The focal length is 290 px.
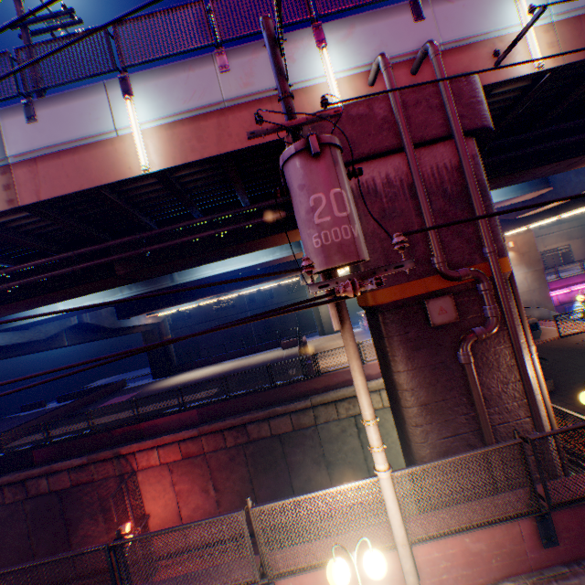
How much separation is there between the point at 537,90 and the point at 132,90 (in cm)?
1079

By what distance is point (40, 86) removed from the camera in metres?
7.27

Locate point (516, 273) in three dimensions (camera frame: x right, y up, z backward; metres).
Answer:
(18.04, 1.51, -23.52)

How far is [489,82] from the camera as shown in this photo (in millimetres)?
7281

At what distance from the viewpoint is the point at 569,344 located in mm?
13680

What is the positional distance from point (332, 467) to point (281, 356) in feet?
49.5

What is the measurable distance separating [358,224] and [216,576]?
6349 millimetres

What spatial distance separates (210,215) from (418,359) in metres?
8.15

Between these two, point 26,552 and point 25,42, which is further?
point 26,552

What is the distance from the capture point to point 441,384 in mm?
6391

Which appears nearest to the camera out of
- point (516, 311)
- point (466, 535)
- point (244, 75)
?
point (466, 535)

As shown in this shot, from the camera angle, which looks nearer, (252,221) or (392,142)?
(392,142)

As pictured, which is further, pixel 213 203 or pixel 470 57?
pixel 213 203

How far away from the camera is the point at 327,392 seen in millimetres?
15391

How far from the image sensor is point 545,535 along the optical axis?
474 centimetres

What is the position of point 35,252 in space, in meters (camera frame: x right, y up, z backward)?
(-9.48, 1.47, -10.78)

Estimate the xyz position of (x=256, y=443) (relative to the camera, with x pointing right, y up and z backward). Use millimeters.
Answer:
(-1896, -7944, -15359)

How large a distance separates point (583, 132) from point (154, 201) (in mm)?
15338

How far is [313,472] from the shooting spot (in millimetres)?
15297

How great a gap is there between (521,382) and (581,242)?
200ft

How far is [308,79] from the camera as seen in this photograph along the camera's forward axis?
24.1ft

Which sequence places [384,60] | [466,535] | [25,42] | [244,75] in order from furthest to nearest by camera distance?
[25,42], [244,75], [384,60], [466,535]

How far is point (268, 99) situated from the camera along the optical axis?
7348 millimetres
